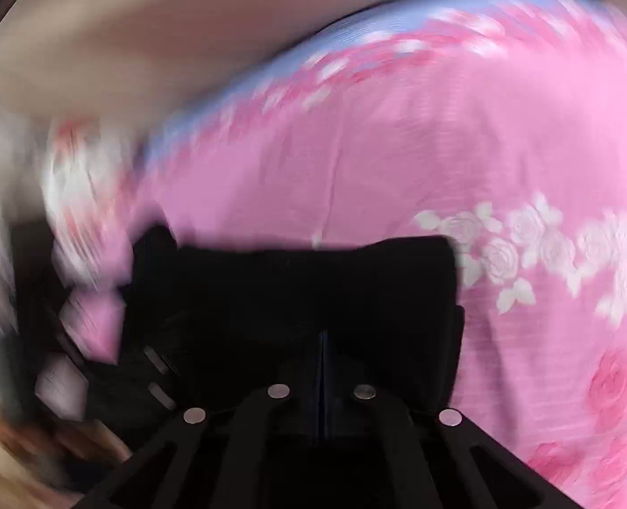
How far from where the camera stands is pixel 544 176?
0.088 metres

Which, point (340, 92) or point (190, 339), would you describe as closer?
point (190, 339)

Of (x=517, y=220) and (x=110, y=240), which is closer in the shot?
(x=517, y=220)

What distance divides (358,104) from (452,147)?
0.096 meters

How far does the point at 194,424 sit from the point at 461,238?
122mm

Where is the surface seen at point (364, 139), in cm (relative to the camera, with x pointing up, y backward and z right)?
(7.6, -16.6, 3.3)

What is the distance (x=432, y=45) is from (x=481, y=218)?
7.05 inches

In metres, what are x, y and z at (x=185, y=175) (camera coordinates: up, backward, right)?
(0.120, -0.366, -0.192)

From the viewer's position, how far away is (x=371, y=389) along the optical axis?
7.7 cm

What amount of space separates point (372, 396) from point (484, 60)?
219 mm

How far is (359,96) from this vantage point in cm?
19.0

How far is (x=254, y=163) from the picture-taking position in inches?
9.52

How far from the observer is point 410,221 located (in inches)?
4.88

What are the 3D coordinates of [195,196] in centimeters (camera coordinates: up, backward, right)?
(7.1, -30.3, -14.3)

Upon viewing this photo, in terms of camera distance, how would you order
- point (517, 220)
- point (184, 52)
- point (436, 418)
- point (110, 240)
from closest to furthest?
point (436, 418) < point (517, 220) < point (184, 52) < point (110, 240)

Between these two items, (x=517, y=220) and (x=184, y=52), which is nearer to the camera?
(x=517, y=220)

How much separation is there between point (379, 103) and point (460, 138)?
0.076 meters

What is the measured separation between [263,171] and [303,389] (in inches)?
7.50

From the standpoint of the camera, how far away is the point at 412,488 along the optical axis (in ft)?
0.129

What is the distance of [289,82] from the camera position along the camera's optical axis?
284 millimetres

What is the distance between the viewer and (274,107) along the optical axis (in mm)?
275

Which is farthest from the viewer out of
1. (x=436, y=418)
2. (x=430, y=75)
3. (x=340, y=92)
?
(x=340, y=92)

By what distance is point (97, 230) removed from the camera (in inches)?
23.66
